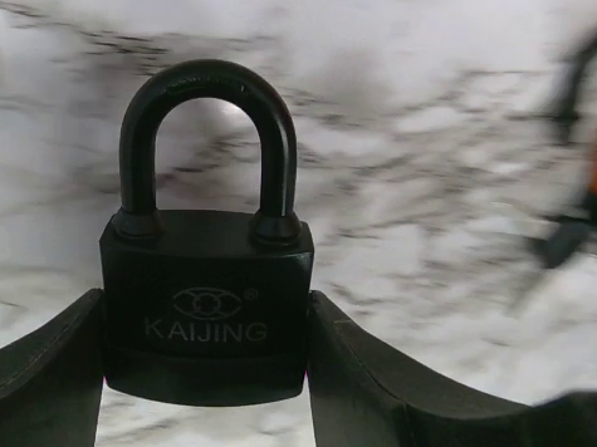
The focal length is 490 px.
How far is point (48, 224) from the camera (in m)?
0.148
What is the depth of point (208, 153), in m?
0.150
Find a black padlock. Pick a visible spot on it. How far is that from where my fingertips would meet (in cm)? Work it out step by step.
Where the fingertips would meet: at (208, 300), depth ~ 14.9 cm
Black padlock: at (208, 288), depth ~ 11.8 cm
Ahead = object depth - fingertip depth = 11.8 - 14.9 = -3.1 cm
Right of the fingertips ~ 0.1 cm
Down from the fingertips ~ -0.7 cm
Distance = sqrt(ahead**2 + right**2 + down**2) = sqrt((-3.1)**2 + 0.1**2 + (-0.7)**2) = 3.2 cm
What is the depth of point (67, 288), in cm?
16.4
